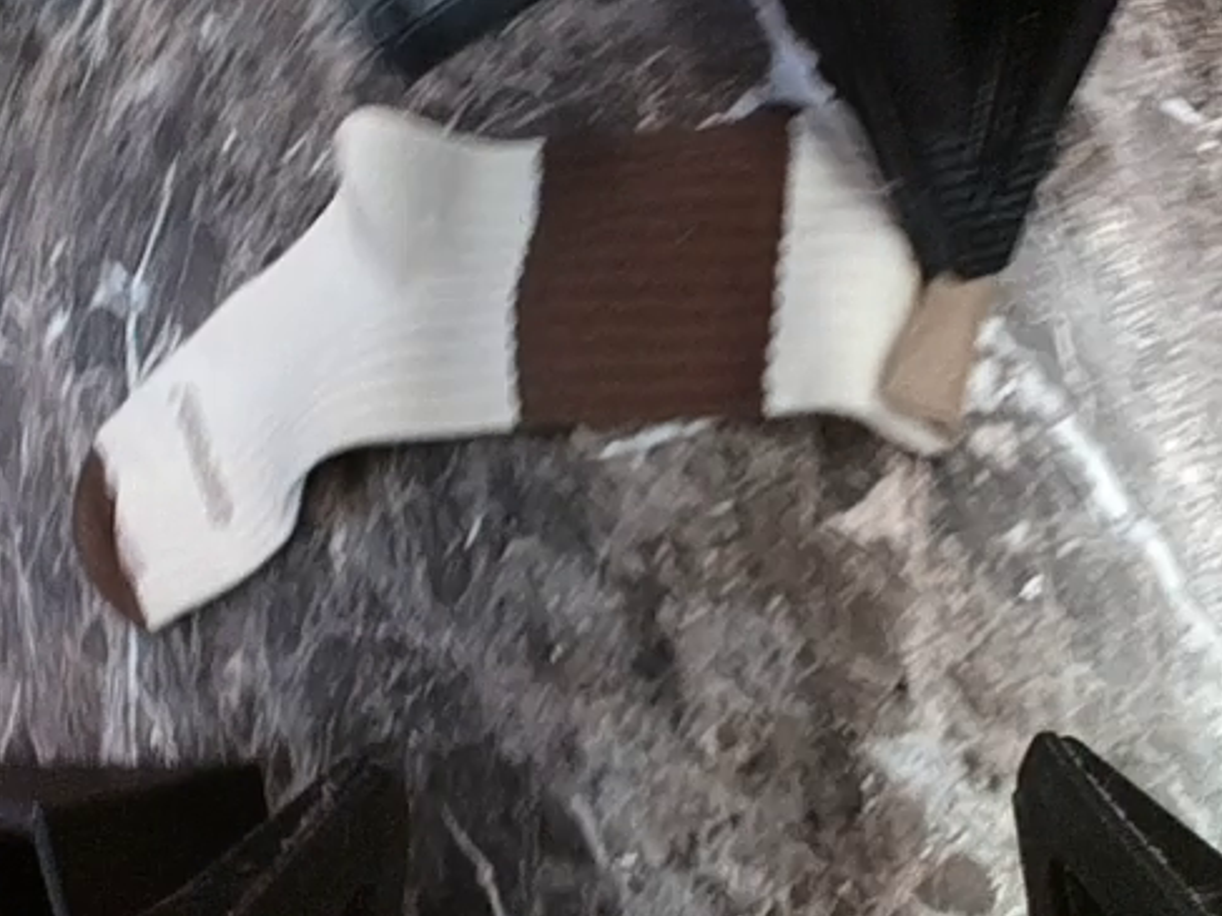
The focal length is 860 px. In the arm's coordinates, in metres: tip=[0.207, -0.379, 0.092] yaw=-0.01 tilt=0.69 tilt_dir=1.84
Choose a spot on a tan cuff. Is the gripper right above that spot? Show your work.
Tan cuff: pixel (929, 355)
Going straight down, the gripper lands at: (801, 694)
Error right in the picture ≈ 0.029 m
Error up in the picture ≈ 0.067 m
Picture right, in the arm's axes = (cos(yaw), sin(yaw)) = (cos(-0.01), sin(-0.01)) = (1.000, -0.010)
Picture up, in the arm's axes = (-sin(yaw), cos(yaw)) = (0.010, 1.000)
Move = error right × picture right + error up × picture up = 0.029 × (1.000, -0.010) + 0.067 × (0.010, 1.000) = (0.030, 0.067) m
Target = tip + move = (0.207, -0.379) + (0.030, 0.067) = (0.237, -0.312) m
Length of the move = √(0.030² + 0.067²) = 0.073 m
Lined up (within 0.02 m)? 0.073 ≥ 0.02, so no
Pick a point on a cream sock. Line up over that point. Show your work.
Cream sock: pixel (415, 327)
Going straight down, the gripper lands at: (801, 694)
Error right in the picture ≈ -0.094 m
Error up in the picture ≈ 0.086 m
Picture right, in the arm's axes = (cos(yaw), sin(yaw)) = (cos(-0.01), sin(-0.01)) = (1.000, -0.010)
Picture up, in the arm's axes = (-sin(yaw), cos(yaw)) = (0.010, 1.000)
Move = error right × picture right + error up × picture up = -0.094 × (1.000, -0.010) + 0.086 × (0.010, 1.000) = (-0.093, 0.087) m
Target = tip + move = (0.207, -0.379) + (-0.093, 0.087) = (0.114, -0.292) m
Length of the move = √((-0.093)² + 0.087²) = 0.127 m
Already lined up (within 0.02 m)? 0.127 ≥ 0.02, so no
